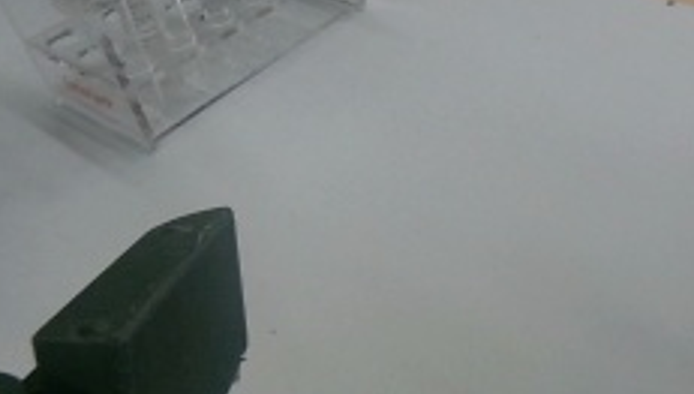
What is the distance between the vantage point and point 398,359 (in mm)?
212

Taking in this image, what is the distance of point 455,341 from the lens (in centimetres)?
21.3

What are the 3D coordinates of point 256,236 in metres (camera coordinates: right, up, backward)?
(-0.034, -0.016, -0.264)

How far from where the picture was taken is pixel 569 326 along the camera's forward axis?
0.210m

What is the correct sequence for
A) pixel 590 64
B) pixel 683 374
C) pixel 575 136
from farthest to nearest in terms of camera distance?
pixel 590 64 > pixel 575 136 > pixel 683 374

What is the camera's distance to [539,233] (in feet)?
0.796

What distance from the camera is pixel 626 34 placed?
13.13 inches

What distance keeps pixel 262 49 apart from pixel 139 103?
3.28 inches

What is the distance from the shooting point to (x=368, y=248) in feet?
0.819

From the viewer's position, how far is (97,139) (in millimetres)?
326

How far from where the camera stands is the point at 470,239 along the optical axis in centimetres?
24.5

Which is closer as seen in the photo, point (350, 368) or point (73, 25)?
point (350, 368)

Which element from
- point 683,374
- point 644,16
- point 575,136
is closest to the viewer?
point 683,374

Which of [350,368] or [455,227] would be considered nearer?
[350,368]

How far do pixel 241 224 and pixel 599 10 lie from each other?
0.229 meters

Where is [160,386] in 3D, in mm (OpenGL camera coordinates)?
(-21, -22, -77)

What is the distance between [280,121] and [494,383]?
169 mm

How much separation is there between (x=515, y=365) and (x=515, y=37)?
0.200m

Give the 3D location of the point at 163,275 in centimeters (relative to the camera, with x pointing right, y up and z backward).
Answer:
(-2.2, -1.0, -8.2)

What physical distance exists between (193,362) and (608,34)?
1.030ft

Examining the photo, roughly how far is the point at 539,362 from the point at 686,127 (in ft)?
0.465

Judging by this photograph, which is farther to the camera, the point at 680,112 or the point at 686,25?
the point at 686,25

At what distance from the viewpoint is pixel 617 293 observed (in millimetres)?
217
